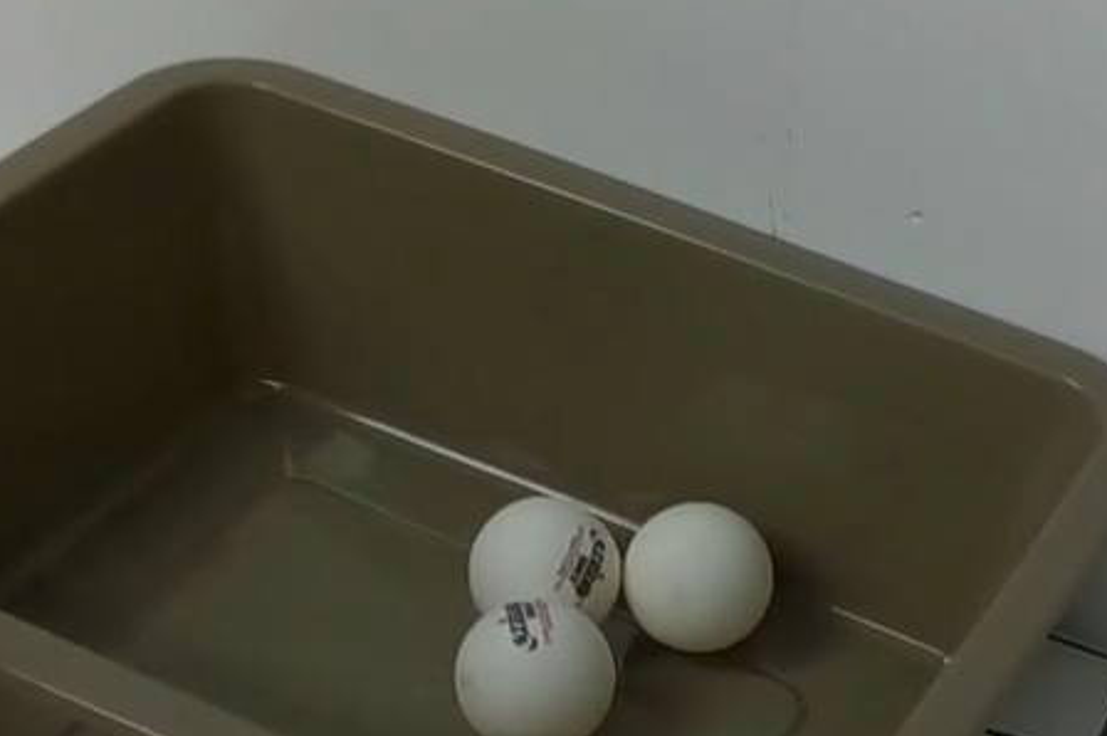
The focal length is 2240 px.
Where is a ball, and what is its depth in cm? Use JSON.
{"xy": [534, 670], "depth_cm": 54.7}
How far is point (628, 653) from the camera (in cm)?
59.7
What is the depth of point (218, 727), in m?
0.45
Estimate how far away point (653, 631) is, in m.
0.59
